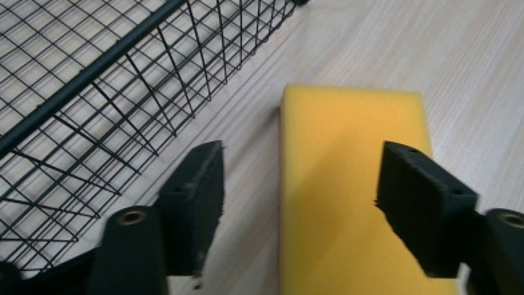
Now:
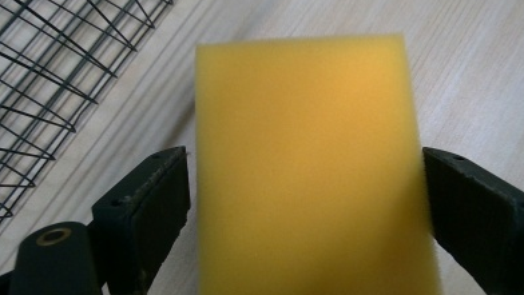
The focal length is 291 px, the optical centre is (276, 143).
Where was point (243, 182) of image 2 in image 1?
[315, 177]
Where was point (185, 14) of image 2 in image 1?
[260, 62]
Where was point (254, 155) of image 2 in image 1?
[323, 160]
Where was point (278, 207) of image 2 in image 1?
[339, 196]
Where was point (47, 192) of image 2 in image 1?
[145, 181]
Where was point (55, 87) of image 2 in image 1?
[159, 103]
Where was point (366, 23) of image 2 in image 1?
[389, 83]
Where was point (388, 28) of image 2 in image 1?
[403, 88]
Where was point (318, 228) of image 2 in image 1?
[367, 214]
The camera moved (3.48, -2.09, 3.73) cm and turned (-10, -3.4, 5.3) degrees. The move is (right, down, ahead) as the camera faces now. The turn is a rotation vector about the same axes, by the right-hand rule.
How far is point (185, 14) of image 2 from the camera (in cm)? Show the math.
Match in image 1: (260, 62)
Lens distortion: small
Without the rotation = (260, 62) rotated by (10, 3.4, -5.3) degrees = (266, 5)
Parallax in x = 266 − 185 = 81 px
Pixels from centre = 266 − 276 = -10 px
Depth = (focal length × move right − pixels from centre × move ahead) / parallax = (291 × 3.48 − (-10) × 3.73) / 81 = (1012.68 − (-37.3)) / 81 = 1049.98 / 81 = 13.0 cm
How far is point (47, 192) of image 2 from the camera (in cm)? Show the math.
Match in image 1: (145, 181)
Lens distortion: small
Without the rotation = (145, 181) rotated by (10, 3.4, -5.3) degrees = (168, 140)
Parallax in x = 168 − 47 = 121 px
Pixels from centre = 168 − 276 = -108 px
Depth = (focal length × move right − pixels from centre × move ahead) / parallax = (291 × 3.48 − (-108) × 3.73) / 121 = (1012.68 − (-402.84)) / 121 = 1415.52 / 121 = 11.7 cm
